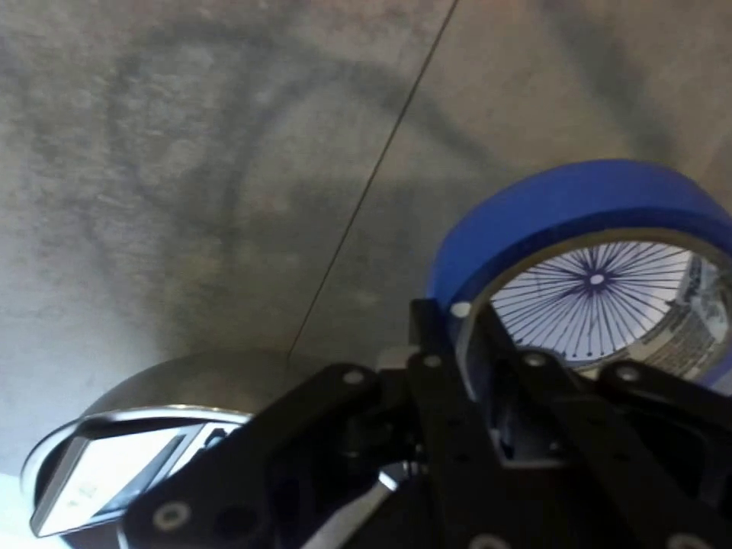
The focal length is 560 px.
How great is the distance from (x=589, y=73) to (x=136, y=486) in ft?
0.887

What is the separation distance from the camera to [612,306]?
0.259m

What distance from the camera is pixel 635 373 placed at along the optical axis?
0.122 metres

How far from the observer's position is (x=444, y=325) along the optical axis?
0.494 feet

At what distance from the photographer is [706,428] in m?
0.106

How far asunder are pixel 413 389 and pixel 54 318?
252 millimetres

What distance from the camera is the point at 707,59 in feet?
0.643

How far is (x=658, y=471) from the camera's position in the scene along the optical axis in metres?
0.085

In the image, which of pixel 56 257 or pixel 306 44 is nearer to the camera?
pixel 306 44

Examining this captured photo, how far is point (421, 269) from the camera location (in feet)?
0.855

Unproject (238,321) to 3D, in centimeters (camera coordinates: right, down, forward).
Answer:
(-6.7, 2.4, 28.9)

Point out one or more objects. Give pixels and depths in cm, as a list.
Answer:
- white circle (592,302): 25.8 cm

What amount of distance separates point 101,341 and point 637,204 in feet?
0.897

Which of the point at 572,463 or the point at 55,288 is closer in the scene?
the point at 572,463

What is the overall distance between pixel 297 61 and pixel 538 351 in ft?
0.444

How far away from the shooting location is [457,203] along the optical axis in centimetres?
23.7

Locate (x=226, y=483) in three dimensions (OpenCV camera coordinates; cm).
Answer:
(-2.2, 3.4, 8.9)

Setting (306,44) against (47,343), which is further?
(47,343)
